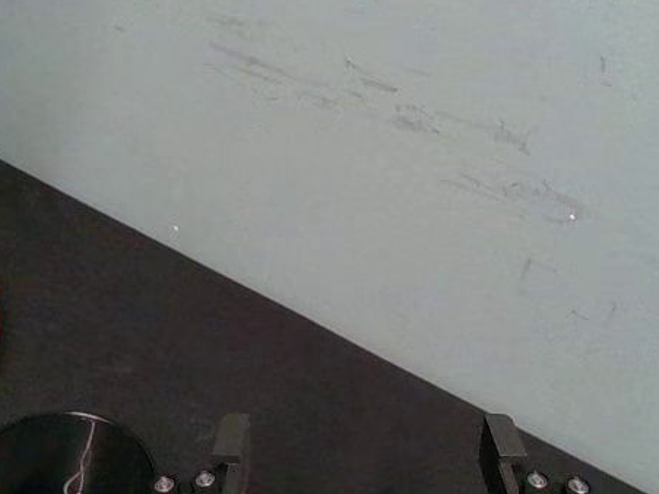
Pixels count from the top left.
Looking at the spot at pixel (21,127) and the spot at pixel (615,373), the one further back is the spot at pixel (21,127).
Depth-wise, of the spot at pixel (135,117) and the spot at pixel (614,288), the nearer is the spot at pixel (614,288).
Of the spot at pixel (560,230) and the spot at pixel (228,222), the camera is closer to the spot at pixel (560,230).
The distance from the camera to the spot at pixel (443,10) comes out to 14.0 in.
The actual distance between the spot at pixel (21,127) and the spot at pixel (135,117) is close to 4.5 in.
